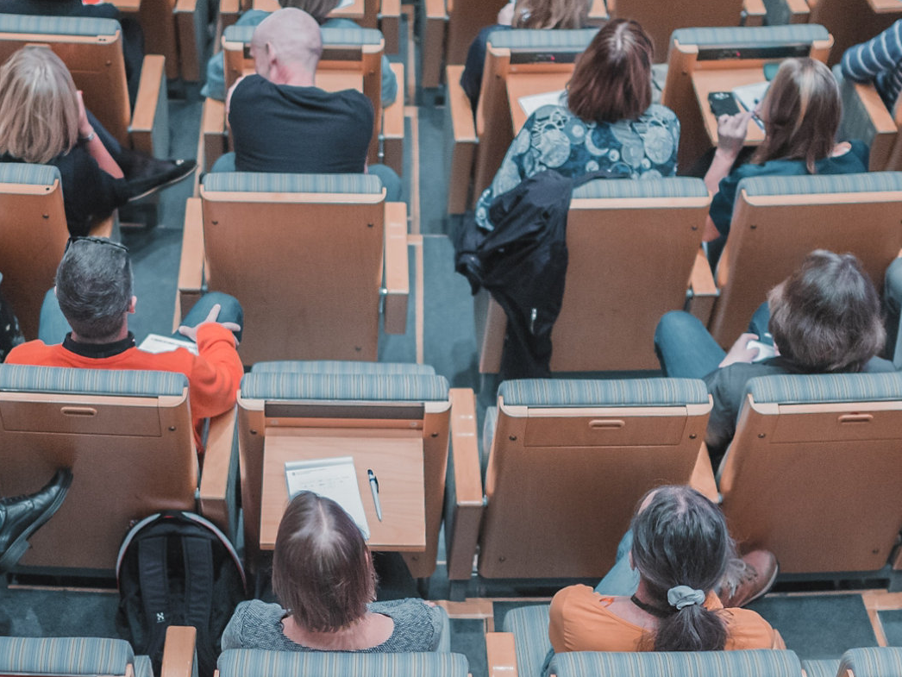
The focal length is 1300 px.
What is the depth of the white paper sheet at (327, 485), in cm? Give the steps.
Opposite edges: (285, 463), (368, 540)
Real size across the line of sight ≈ 24.2 cm
Size in pixels = √((368 − 285)² + (540 − 463)²) = 113 px
Distance from the camera = focal length × real size / size in pixels = 1300 × 24.2 / 113 = 278.4 cm
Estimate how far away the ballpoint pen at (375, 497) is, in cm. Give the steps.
Opposite edges: (370, 468), (382, 520)
Real size across the line of sight ≈ 11.4 cm
Size in pixels = √((382 − 370)² + (520 − 468)²) = 53 px
Distance from the camera = focal length × real size / size in pixels = 1300 × 11.4 / 53 = 279.6 cm
